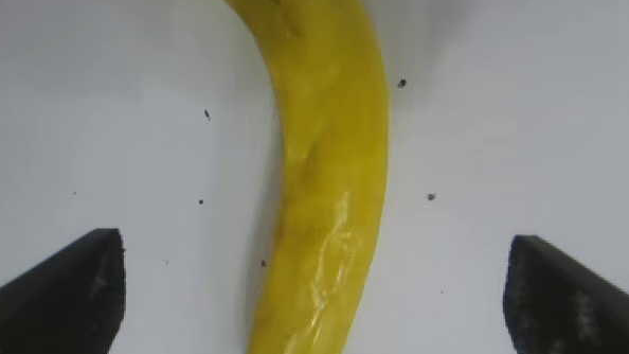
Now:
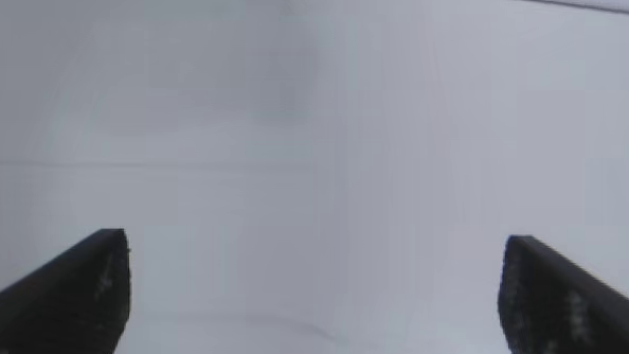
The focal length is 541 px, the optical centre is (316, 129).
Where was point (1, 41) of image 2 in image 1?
out of view
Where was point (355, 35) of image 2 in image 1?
out of view
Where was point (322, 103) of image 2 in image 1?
out of view
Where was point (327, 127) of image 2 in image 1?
out of view
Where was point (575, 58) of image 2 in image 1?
out of view
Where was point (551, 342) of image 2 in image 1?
on the gripper
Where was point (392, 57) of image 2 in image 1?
out of view
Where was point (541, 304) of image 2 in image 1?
on the gripper
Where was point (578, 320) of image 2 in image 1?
on the gripper
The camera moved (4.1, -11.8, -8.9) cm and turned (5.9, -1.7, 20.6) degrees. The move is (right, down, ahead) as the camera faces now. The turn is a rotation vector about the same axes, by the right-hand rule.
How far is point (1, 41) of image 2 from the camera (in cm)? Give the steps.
In image 1: out of view, so can't triangulate
Estimated depth ≈ 26.9 cm
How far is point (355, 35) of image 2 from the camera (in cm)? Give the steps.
In image 1: out of view, so can't triangulate
Estimated depth ≈ 27.9 cm
